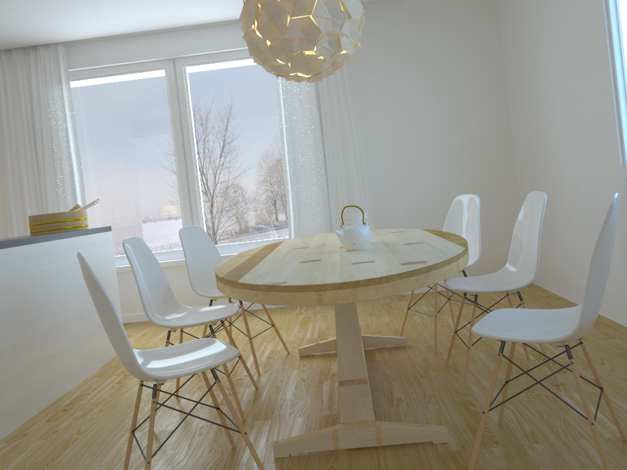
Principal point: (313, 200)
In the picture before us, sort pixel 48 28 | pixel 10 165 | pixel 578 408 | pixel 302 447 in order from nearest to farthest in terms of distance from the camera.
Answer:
1. pixel 302 447
2. pixel 578 408
3. pixel 48 28
4. pixel 10 165

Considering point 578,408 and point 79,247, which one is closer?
point 578,408

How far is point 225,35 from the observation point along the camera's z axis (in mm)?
5097

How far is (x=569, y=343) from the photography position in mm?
3092

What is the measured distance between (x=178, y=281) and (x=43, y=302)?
2068 mm

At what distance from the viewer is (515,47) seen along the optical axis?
4.63m

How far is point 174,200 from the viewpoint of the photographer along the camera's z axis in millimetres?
5236

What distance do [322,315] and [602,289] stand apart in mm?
3030

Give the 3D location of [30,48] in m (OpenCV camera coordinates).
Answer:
(-2.68, -1.45, 5.13)

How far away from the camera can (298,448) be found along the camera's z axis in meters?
2.11

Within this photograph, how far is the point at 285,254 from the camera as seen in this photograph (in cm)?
272

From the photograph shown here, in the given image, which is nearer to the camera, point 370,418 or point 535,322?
point 535,322

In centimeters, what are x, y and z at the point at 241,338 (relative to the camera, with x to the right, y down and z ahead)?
(-54, 103, 406)

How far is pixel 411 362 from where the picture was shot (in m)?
3.07

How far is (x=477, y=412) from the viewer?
2.32 metres

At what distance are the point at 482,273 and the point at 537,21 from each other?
223 cm

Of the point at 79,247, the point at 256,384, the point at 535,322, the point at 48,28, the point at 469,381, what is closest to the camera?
the point at 535,322

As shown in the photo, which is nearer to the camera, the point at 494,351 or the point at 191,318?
the point at 191,318

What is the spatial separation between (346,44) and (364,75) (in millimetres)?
2456

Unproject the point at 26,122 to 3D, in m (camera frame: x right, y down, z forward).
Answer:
(-2.72, -0.75, 5.13)

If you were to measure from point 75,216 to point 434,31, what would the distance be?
11.4 ft

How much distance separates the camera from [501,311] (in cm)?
209

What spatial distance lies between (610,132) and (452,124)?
189 centimetres
